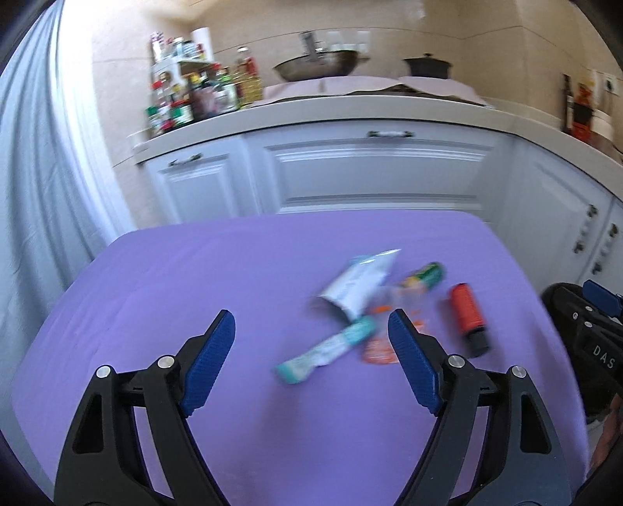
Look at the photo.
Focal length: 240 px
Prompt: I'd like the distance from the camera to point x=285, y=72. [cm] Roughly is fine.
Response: 65 cm

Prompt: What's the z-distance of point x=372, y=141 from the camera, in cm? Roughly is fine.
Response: 56 cm

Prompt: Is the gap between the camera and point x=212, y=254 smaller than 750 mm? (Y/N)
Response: Y

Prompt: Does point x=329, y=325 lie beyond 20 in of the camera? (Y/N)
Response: N

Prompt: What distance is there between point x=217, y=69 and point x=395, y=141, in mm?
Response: 784 mm

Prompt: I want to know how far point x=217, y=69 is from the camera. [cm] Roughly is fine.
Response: 72 cm

